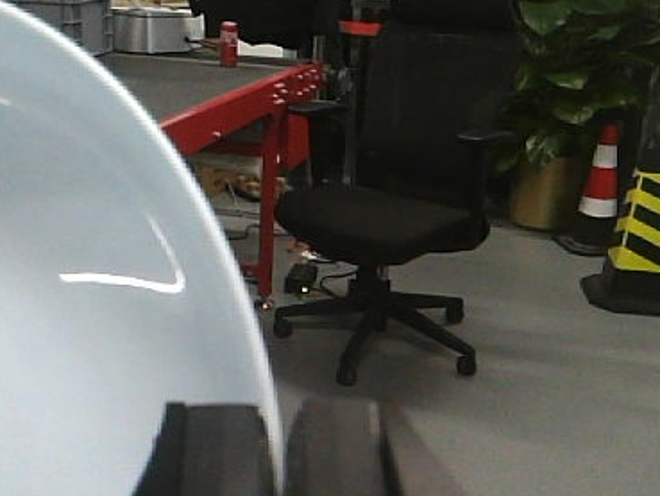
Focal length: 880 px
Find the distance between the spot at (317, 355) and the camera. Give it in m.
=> 2.60 metres.
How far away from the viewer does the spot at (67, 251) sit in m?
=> 0.17 metres.
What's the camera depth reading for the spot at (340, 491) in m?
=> 0.10 metres.
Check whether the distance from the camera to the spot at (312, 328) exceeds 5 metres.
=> No.
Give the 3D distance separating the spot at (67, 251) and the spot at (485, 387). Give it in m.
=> 2.40 metres.
